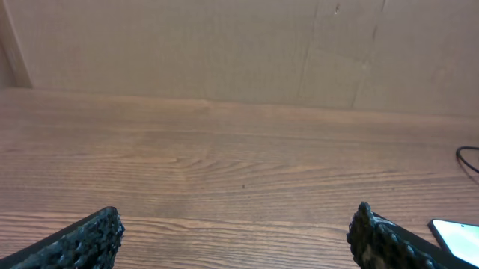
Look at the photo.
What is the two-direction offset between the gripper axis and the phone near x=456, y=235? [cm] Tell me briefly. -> Jog 26.6 centimeters right and 16.8 centimeters down.
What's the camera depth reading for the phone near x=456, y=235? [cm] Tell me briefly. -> About 29.5 centimeters.
